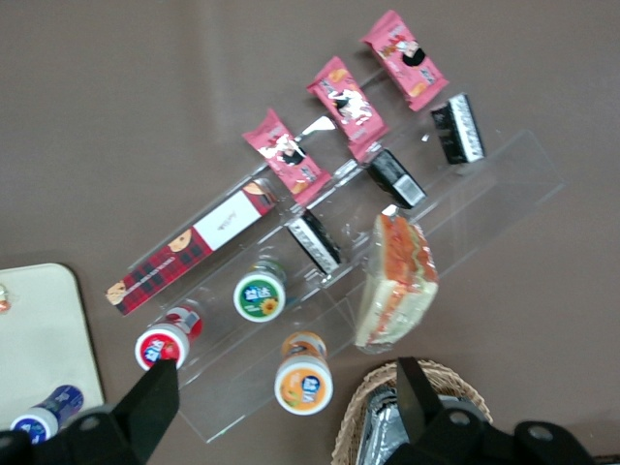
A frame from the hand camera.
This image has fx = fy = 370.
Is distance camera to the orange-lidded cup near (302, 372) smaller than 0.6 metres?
yes
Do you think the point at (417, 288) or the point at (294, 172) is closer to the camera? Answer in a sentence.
It looks like the point at (417, 288) is nearer.
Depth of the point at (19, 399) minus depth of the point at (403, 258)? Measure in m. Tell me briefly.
by 0.248 metres
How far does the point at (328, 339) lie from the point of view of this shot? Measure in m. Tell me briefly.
0.589 metres.
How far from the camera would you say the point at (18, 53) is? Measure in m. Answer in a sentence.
The point at (18, 53) sits about 0.532 metres away.
